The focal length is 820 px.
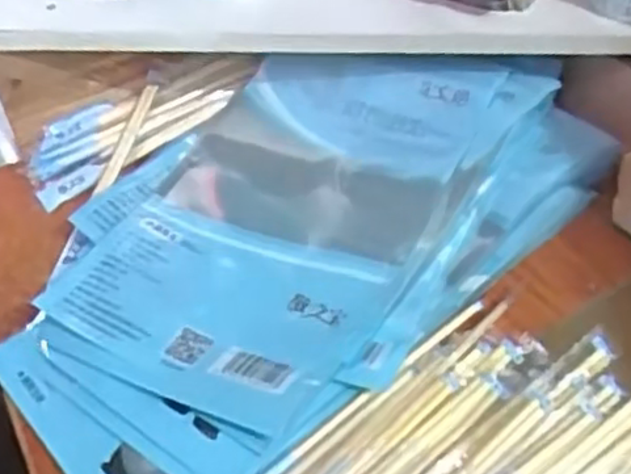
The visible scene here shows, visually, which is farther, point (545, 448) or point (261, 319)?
point (261, 319)

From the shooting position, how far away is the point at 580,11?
0.57m

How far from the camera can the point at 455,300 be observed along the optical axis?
1.806 ft

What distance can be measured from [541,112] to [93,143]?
1.181 ft

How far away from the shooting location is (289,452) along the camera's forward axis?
0.48 m

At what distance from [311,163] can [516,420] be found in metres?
0.25

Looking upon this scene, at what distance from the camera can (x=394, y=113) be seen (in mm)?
625

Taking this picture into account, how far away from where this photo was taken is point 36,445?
0.51 metres

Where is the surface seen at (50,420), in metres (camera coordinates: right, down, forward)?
(-0.162, 0.112, 0.524)

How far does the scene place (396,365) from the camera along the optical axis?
0.52 meters

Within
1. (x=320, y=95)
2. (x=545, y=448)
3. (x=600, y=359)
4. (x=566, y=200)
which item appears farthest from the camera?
(x=320, y=95)

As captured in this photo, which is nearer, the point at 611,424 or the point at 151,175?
the point at 611,424

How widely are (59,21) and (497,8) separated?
338 millimetres

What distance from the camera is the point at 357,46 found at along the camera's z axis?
0.60 meters

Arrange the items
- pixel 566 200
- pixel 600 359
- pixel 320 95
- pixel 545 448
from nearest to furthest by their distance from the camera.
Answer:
1. pixel 545 448
2. pixel 600 359
3. pixel 566 200
4. pixel 320 95

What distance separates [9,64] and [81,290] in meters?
0.21

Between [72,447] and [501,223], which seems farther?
[501,223]

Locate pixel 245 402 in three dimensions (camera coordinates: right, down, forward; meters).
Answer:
(-0.040, 0.095, 0.487)

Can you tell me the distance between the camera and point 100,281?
1.841ft

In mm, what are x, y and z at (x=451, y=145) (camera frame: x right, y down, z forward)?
(101, -68, 602)

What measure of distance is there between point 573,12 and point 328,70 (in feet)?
0.63

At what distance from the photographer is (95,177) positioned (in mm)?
670
